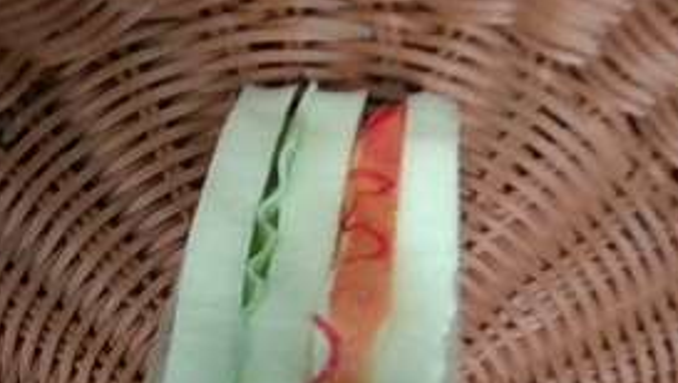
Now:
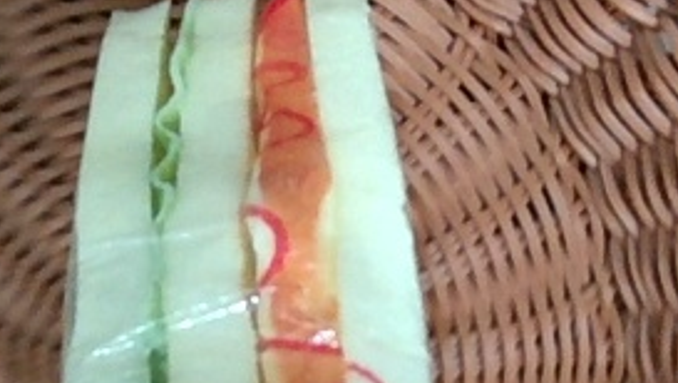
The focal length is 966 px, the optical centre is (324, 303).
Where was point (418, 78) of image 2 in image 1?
[595, 202]
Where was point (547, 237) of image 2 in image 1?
out of view
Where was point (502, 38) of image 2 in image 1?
out of view
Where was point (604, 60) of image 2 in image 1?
out of view
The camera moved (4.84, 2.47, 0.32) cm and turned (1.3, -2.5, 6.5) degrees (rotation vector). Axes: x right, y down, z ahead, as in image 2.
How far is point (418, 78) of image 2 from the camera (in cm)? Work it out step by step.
Same point in image 1: (595, 202)
Lens distortion: small
Corrected for the turn = (595, 202) rotated by (-1.3, 2.5, -6.5) degrees = (628, 190)
Parallax in x = 628 - 418 = 210 px
Pixels from centre = 628 - 324 = 304 px
Depth = (focal length * move right - pixels from centre * move ahead) / parallax = (966 * 4.84 - 304 * 0.32) / 210 = (4675.44 - 97.28) / 210 = 4578.16 / 210 = 21.8 cm
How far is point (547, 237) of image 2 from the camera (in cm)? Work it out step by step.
Same point in image 1: out of view, so can't triangulate
Depth by eye ≈ 22.4 cm
